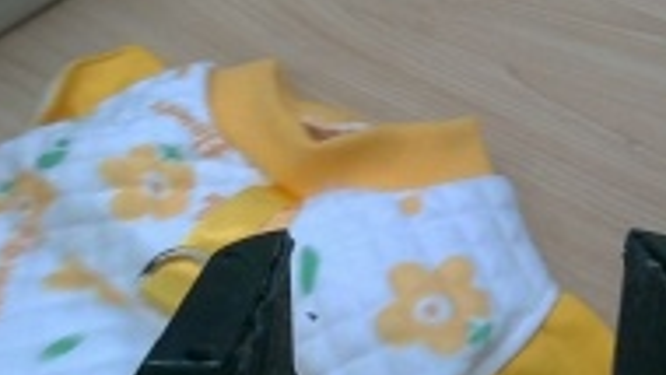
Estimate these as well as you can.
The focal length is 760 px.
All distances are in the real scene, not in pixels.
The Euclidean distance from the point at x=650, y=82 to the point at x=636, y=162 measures 4.1 centimetres.
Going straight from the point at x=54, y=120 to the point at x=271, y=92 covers 8.8 centimetres.
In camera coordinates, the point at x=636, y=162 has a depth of 24.2 centimetres.
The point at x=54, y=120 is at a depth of 29.3 centimetres.
